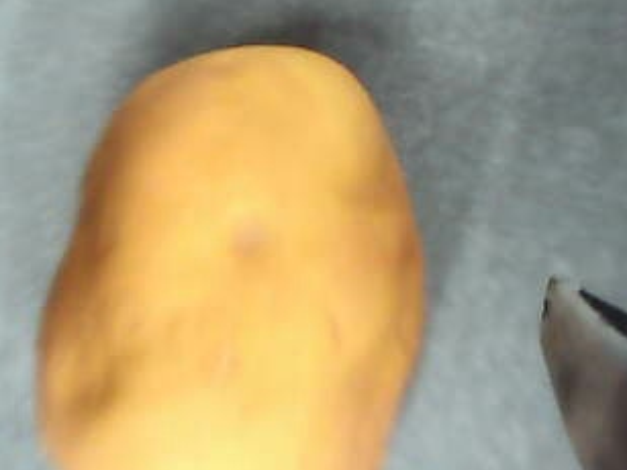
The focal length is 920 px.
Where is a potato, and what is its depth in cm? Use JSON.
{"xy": [235, 311], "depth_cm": 13.1}
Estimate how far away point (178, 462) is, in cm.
12.7
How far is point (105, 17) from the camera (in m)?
0.197
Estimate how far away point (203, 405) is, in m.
0.128
